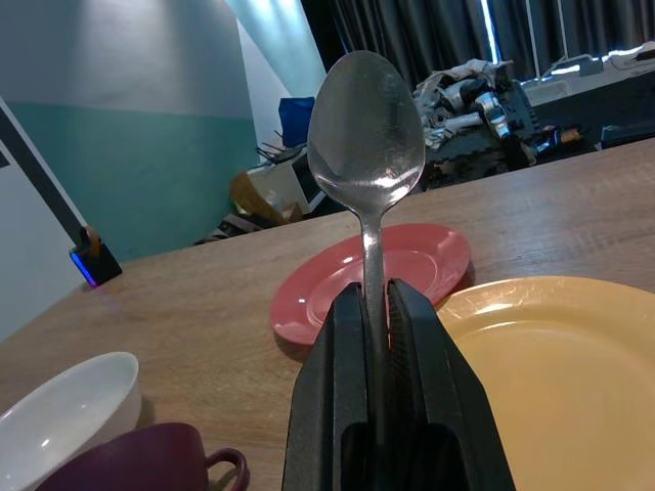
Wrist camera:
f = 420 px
The photo places the spoon @ (366,133) at a depth of 13.8 cm.
The photo places the spot at pixel (165,360) at a depth of 44.8 cm.
The photo places the spot at pixel (323,373) at a depth of 7.5 cm.
The photo places the spot at pixel (495,337) at a depth of 28.0 cm.
